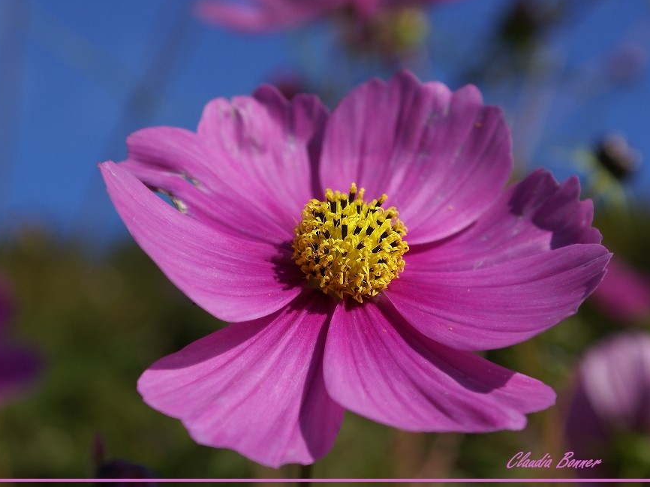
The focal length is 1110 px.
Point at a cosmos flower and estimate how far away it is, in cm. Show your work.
Pixel: (352, 263)
Edge pixels: (142, 248), (603, 266)
Size in pixels = √((603 - 142)² + (266 - 248)²) = 461 px
Actual size ≈ 6.8 cm
Depth = focal length × actual size / size in pixels = 1110 × 6.8 / 461 = 16.4 cm
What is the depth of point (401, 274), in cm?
17.3
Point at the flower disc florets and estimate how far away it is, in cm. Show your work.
Pixel: (350, 244)
Edge pixels: (298, 224), (403, 265)
Size in pixels = √((403 - 298)² + (265 - 224)²) = 113 px
Actual size ≈ 1.7 cm
Depth = focal length × actual size / size in pixels = 1110 × 1.7 / 113 = 16.7 cm
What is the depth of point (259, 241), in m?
0.172
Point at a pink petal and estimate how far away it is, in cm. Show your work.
Pixel: (420, 377)
Edge pixels: (326, 345), (544, 408)
Size in pixels = √((544 - 326)² + (408 - 345)²) = 227 px
Actual size ≈ 3.1 cm
Depth = focal length × actual size / size in pixels = 1110 × 3.1 / 227 = 15.2 cm
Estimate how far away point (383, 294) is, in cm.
16.9
